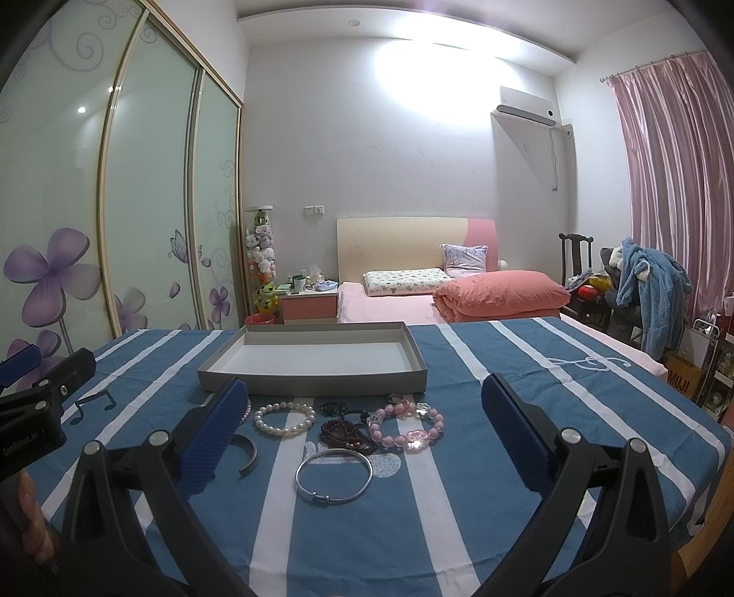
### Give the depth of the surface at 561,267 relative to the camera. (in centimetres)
265 centimetres

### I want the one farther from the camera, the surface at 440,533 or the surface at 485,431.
The surface at 485,431

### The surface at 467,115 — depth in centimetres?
224 centimetres

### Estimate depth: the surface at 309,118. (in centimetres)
216 centimetres

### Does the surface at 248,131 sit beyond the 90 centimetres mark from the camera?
Yes

